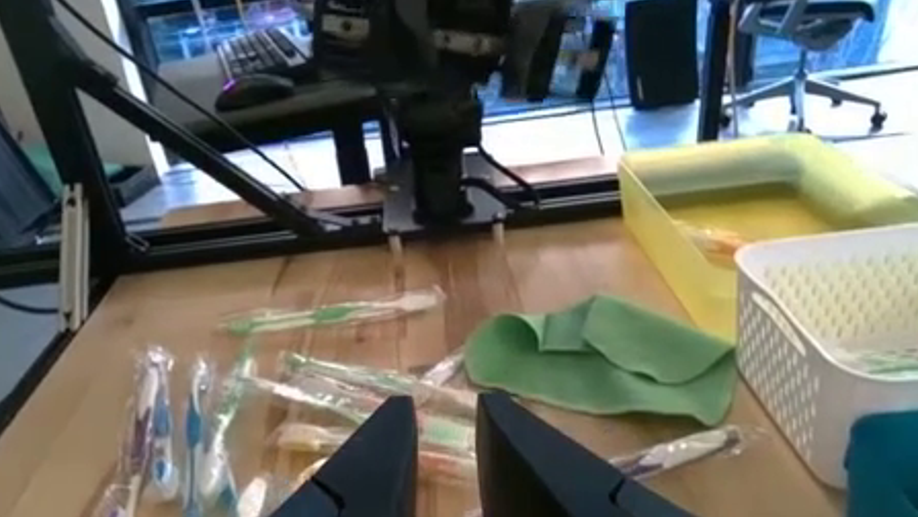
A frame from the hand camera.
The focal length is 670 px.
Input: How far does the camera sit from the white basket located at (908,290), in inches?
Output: Close to 17.3 in.
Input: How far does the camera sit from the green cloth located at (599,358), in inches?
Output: Close to 18.8 in.
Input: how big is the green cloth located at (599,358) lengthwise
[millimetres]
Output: It's 184 mm long.
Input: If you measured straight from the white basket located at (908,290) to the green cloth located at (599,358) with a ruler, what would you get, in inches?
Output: It's about 8.1 in.
